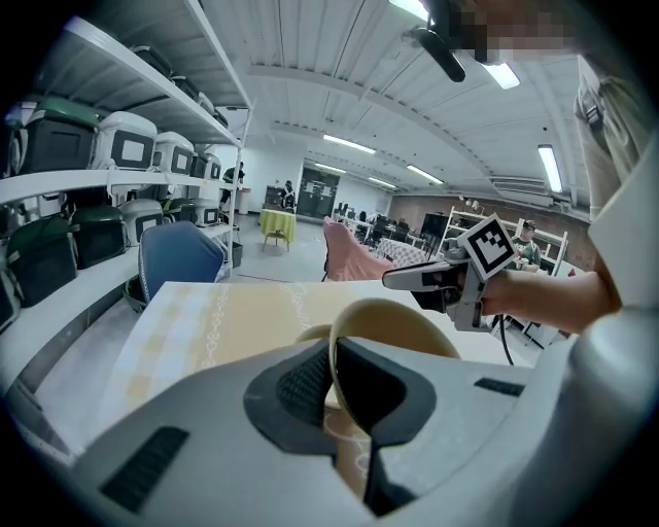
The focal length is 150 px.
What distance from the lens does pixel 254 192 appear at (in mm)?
4423

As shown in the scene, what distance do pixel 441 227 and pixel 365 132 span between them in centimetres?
353.4

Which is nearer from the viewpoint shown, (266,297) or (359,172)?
(266,297)

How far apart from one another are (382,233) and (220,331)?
5.320m

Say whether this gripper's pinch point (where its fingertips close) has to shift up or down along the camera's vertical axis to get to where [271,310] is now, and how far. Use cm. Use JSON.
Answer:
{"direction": "down", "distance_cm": 4.3}

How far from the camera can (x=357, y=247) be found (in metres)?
1.355

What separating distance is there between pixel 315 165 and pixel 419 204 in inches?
151.27

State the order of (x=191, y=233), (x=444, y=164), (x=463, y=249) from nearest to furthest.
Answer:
(x=463, y=249), (x=191, y=233), (x=444, y=164)

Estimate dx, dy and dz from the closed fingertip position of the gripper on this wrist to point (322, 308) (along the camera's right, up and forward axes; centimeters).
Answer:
(-2.5, -4.9, 22.2)

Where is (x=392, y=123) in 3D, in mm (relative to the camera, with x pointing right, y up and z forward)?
(1167, 2606, 2236)

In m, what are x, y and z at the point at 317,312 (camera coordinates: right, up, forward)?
(-0.027, -0.106, 0.315)

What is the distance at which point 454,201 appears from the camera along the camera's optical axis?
388.3cm

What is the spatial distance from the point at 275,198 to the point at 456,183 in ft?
18.665

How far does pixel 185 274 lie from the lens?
519 millimetres

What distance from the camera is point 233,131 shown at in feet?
4.137

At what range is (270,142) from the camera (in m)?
3.974

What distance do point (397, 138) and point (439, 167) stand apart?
154.1 cm

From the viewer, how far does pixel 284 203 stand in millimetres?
4456

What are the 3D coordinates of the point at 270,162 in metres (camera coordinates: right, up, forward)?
(-1.881, 3.108, 4.210)

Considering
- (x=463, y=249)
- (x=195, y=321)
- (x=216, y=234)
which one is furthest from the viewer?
(x=216, y=234)

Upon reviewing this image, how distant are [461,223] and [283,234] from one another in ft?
15.052

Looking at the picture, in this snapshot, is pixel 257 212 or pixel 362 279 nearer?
pixel 362 279

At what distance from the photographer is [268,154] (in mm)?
4113

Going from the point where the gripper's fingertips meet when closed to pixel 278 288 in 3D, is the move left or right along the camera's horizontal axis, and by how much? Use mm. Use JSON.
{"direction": "left", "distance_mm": 134}

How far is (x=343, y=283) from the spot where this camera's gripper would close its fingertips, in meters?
0.358

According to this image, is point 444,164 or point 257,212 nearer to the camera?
point 444,164

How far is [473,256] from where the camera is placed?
15.3 centimetres
